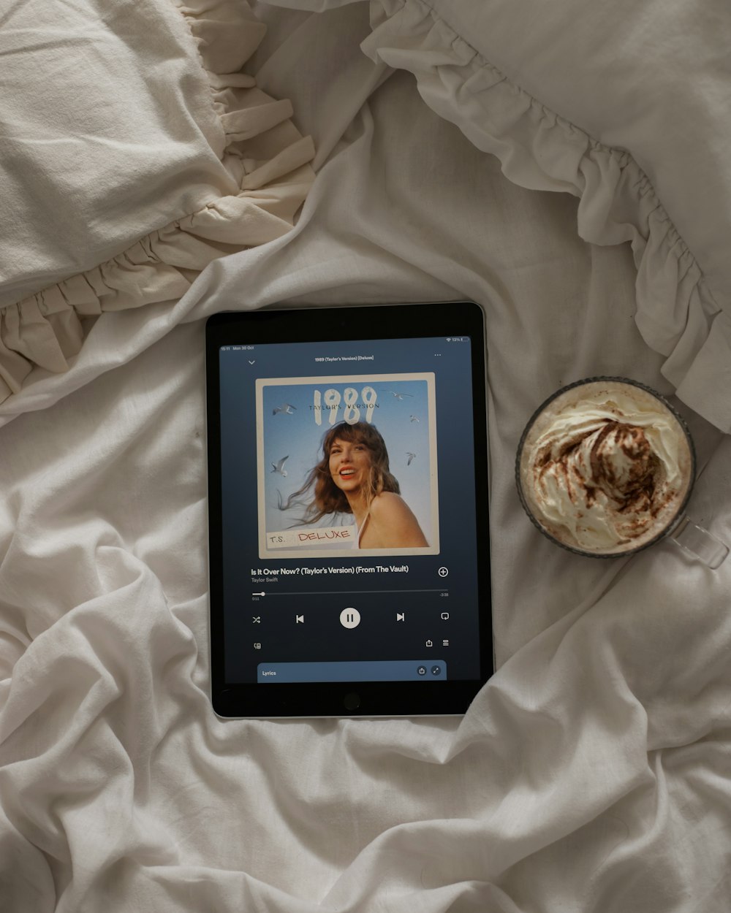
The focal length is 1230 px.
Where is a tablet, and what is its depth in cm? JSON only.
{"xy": [348, 510], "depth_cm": 76.4}
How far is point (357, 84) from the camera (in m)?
0.77
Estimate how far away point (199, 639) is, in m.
0.77
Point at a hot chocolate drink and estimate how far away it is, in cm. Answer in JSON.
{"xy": [606, 466], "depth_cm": 68.4}
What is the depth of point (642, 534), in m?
0.70
